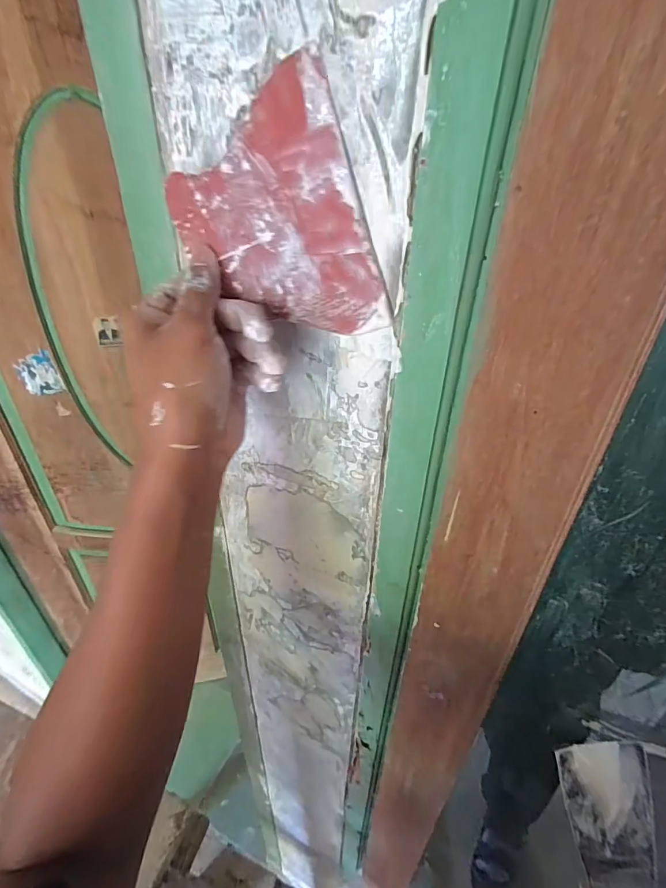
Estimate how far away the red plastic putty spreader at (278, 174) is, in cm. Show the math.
Edges: (279, 61), (354, 333)
Real span: about 14.9 cm
Apparent span = sqrt((354 - 279)^2 + (333 - 61)^2) = 282 px
Focal length: about 410 px
Distance = focal length * real span / apparent span = 410 * 14.9 / 282 = 21.7 cm
